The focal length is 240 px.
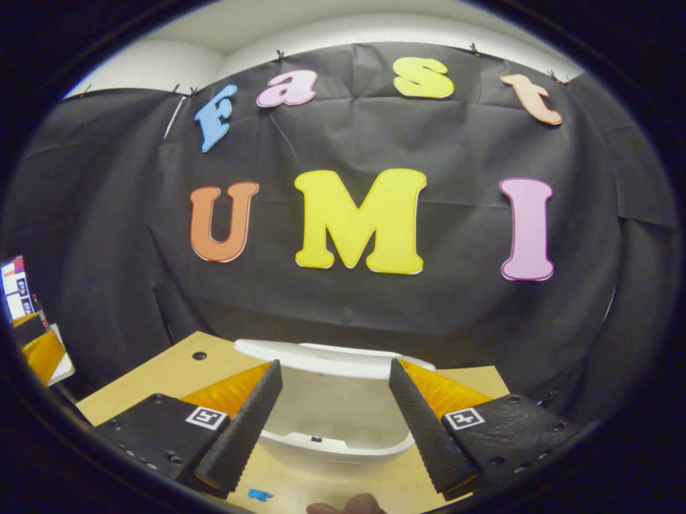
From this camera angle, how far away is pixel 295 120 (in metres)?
0.595

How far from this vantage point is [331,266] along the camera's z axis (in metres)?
0.607

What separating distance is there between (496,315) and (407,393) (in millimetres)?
574

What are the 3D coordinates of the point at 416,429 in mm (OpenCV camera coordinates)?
(37, 94, 75)

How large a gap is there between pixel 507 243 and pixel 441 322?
0.294 m

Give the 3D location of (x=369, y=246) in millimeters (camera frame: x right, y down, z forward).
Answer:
(67, -30, 579)

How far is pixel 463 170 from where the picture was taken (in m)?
0.497

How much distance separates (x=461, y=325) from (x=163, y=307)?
3.673 feet

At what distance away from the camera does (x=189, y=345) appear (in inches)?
25.17

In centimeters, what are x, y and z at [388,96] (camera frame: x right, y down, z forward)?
(14.2, -55.7, 51.8)

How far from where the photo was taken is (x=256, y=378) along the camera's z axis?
111 millimetres

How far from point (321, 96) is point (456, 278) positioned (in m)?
0.752

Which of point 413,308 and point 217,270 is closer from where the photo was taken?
point 413,308

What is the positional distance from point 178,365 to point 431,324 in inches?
31.60

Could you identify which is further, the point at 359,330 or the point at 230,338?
the point at 230,338

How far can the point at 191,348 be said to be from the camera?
0.626m

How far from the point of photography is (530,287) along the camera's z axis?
0.460m

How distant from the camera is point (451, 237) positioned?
522 millimetres

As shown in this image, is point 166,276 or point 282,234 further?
point 166,276

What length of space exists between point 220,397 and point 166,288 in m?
0.943

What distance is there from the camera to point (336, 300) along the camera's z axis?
61.2cm

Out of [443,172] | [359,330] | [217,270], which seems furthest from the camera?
[217,270]

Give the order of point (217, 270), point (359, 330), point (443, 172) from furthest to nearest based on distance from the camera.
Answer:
1. point (217, 270)
2. point (359, 330)
3. point (443, 172)
